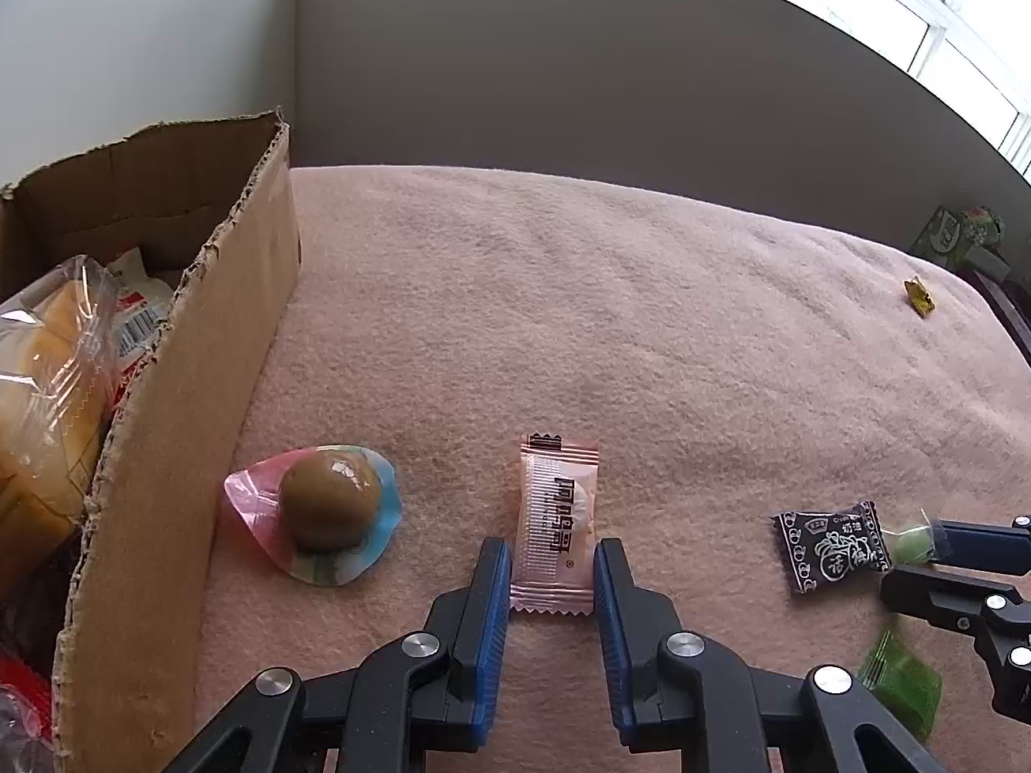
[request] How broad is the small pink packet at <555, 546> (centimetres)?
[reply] 2.0 centimetres
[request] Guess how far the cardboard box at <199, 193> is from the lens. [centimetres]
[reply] 12.8 centimetres
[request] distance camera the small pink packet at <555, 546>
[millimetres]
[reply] 122 millimetres
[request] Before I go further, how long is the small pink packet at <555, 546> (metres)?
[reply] 0.048 metres
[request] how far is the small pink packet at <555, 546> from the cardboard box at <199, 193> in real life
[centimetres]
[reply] 17.5 centimetres
